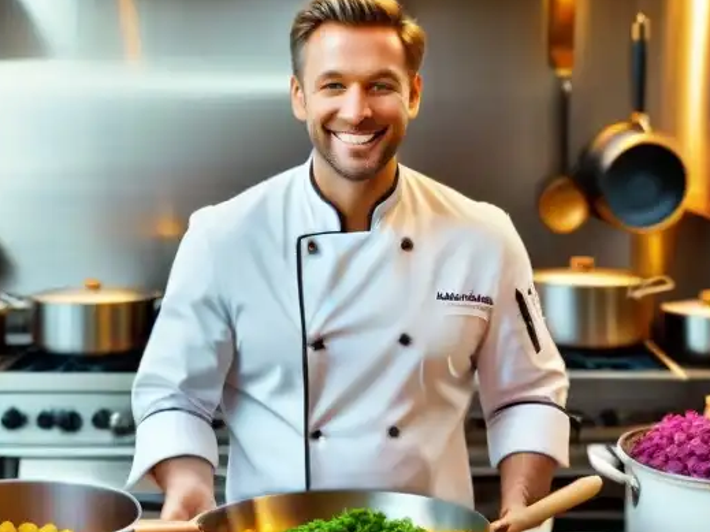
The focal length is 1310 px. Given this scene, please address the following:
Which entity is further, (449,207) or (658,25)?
(658,25)

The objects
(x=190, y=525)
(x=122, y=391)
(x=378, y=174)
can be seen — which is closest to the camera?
(x=190, y=525)

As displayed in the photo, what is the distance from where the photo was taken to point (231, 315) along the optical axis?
2.41m

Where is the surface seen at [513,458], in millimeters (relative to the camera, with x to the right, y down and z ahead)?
(277, 337, 2296)

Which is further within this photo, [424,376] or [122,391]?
[122,391]

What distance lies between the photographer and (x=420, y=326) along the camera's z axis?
7.83ft

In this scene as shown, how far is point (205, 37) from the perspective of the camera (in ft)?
12.8

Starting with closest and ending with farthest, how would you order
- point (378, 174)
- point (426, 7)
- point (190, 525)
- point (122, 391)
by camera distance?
point (190, 525)
point (378, 174)
point (122, 391)
point (426, 7)

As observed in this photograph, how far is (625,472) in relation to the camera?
1.82 meters

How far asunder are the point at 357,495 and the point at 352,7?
83cm

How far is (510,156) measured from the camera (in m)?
3.91

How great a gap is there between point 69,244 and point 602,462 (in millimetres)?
2463

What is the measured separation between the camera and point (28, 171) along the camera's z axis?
3.94 m

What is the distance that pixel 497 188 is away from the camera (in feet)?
12.8

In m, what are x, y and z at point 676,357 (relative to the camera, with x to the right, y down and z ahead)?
(0.86, 0.24, 3.49)

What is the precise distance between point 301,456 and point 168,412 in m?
0.27

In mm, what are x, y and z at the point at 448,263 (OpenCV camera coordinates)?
(173, -5, 2428)

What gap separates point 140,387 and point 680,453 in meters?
1.01

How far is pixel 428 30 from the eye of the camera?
389 cm

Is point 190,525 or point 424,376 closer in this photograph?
point 190,525

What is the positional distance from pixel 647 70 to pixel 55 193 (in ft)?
5.97

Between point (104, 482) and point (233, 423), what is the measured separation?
970mm

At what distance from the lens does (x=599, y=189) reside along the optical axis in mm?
3785
